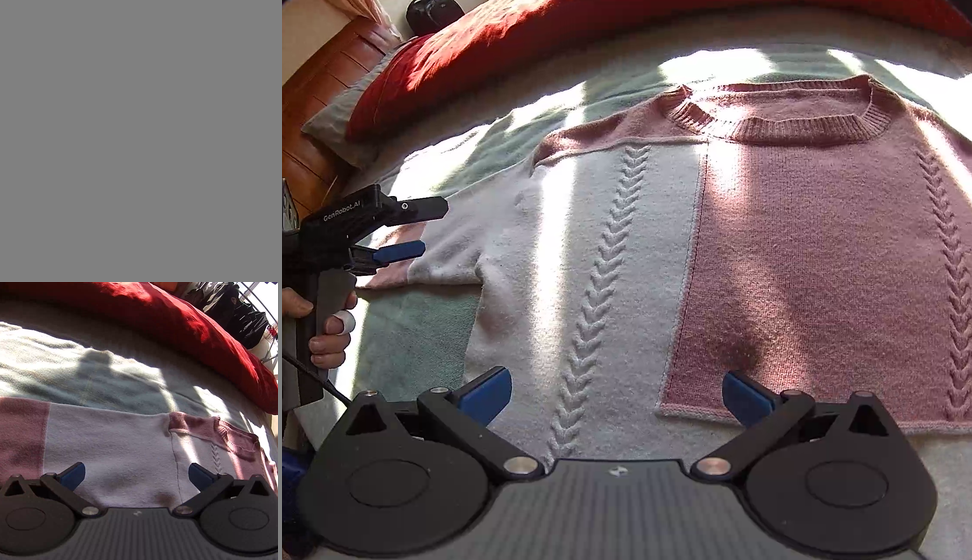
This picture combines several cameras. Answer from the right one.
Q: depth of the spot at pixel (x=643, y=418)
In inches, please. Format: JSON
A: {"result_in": 6.5}
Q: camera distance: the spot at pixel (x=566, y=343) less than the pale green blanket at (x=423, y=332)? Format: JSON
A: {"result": true}
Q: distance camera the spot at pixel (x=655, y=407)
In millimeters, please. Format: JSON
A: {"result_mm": 164}
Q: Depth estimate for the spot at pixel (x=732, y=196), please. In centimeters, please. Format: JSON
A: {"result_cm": 20.5}
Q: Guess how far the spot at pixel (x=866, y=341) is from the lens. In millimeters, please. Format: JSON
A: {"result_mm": 135}
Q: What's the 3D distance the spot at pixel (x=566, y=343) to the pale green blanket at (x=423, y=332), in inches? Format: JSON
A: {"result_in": 7.0}
